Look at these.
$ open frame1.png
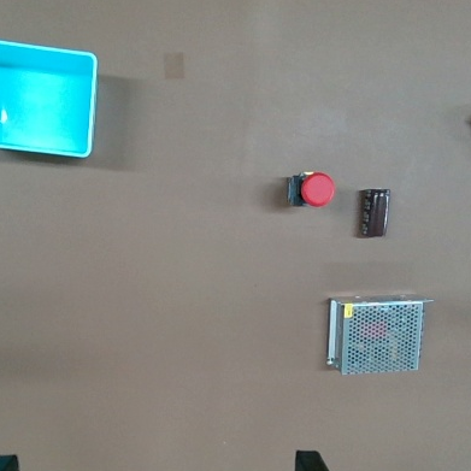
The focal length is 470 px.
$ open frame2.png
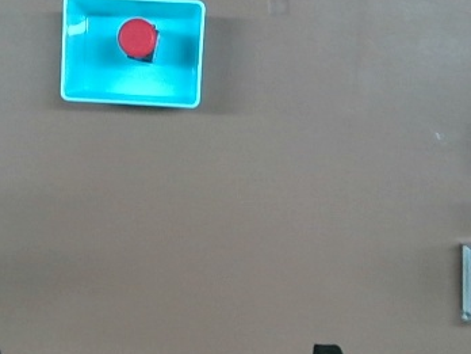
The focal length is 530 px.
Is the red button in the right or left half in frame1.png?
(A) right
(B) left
A

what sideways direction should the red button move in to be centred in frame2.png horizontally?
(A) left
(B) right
B

